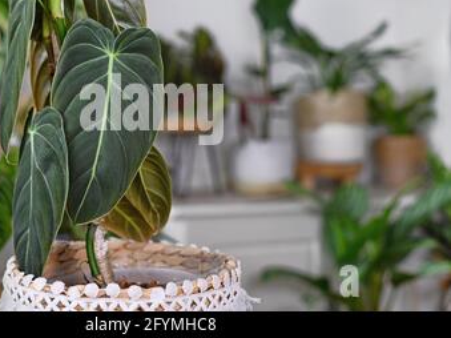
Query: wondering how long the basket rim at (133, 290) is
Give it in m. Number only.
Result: 0.189
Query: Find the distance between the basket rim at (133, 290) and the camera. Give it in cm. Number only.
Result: 74.2
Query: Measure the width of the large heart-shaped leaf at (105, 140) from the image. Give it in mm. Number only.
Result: 78
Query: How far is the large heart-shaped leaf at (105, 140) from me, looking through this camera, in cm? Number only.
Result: 71.6
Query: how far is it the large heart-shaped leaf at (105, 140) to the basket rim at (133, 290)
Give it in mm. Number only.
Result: 125
